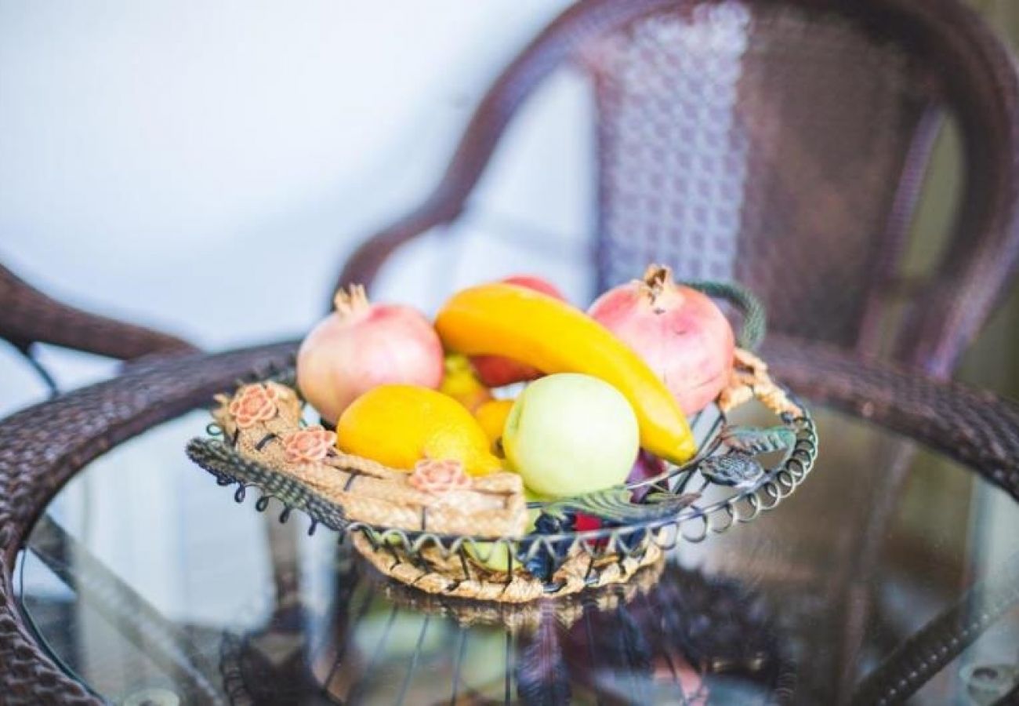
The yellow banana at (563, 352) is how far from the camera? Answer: 85.5 cm
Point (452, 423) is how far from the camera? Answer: 80.2 cm
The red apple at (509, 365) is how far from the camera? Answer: 92.9 cm
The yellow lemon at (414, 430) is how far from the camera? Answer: 79.6 cm
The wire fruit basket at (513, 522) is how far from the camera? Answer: 73.8 cm
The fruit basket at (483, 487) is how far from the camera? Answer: 75.1 cm
